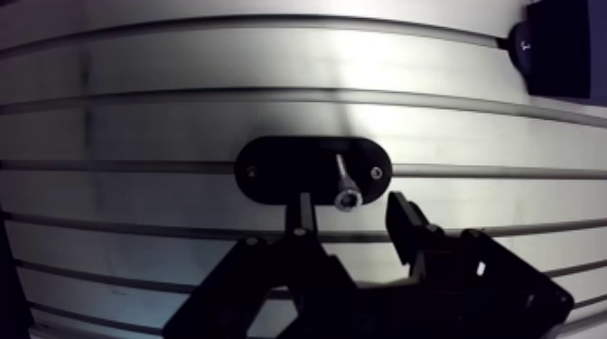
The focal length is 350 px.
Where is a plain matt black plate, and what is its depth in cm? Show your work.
Pixel: (270, 171)
Endpoints: (234, 170), (393, 175)
Apparent size = √((393 − 234)² + (175 − 170)²) = 159 px
Physical size ≈ 10.6 cm
Depth = focal length × physical size / apparent size = 350 × 10.6 / 159 = 23.3 cm
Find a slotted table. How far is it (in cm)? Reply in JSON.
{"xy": [181, 117], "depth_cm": 22.8}
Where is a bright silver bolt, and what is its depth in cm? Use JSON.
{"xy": [345, 189], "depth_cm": 19.1}
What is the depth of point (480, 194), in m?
0.239
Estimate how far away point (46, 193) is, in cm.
24.1
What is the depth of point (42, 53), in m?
0.215
